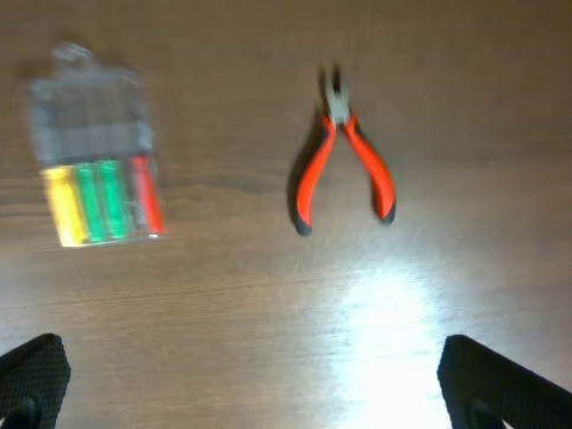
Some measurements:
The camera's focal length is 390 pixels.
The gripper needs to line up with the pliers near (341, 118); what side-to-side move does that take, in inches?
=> 2.3 inches right, more or less.
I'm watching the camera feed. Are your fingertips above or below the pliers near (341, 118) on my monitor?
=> The fingertips appear below the pliers near (341, 118) in the image.
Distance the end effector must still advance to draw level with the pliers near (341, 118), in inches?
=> It's 7.6 inches.
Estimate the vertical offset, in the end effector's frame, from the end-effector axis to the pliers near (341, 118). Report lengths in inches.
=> 0.8 inches up in the tool frame.
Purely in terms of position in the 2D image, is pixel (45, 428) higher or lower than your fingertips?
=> In the 2D image, pixel (45, 428) appears lower than the fingertips.
